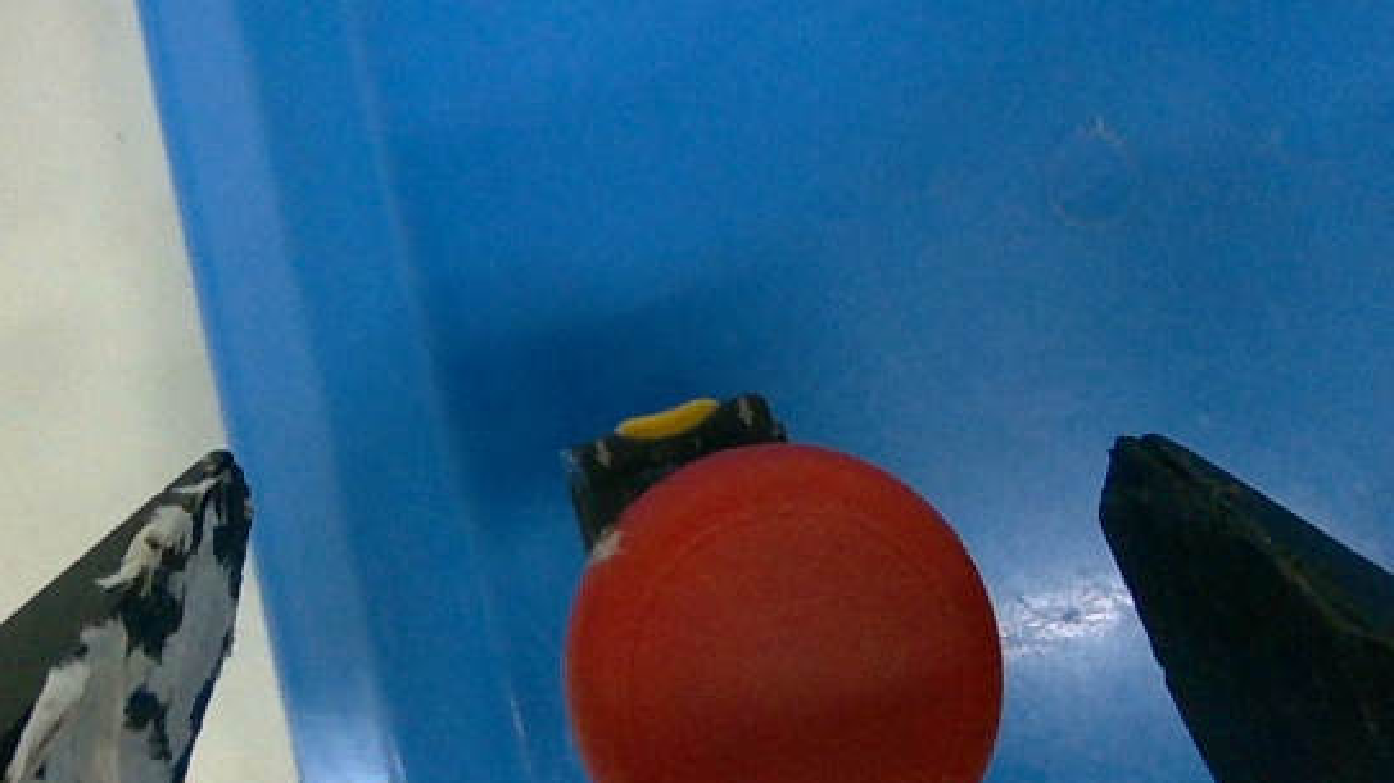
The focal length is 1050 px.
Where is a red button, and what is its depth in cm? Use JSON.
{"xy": [786, 648], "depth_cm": 8.4}
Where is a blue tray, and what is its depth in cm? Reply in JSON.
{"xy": [671, 6], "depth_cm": 16.6}
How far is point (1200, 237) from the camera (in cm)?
16.4
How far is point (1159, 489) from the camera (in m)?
0.094
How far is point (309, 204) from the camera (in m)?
0.146
